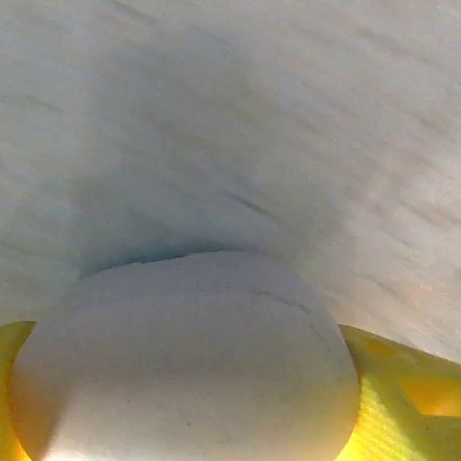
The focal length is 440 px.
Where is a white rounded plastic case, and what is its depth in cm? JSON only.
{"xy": [185, 361], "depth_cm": 7.1}
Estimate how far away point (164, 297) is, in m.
0.07
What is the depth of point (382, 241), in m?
0.09
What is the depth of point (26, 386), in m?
0.07
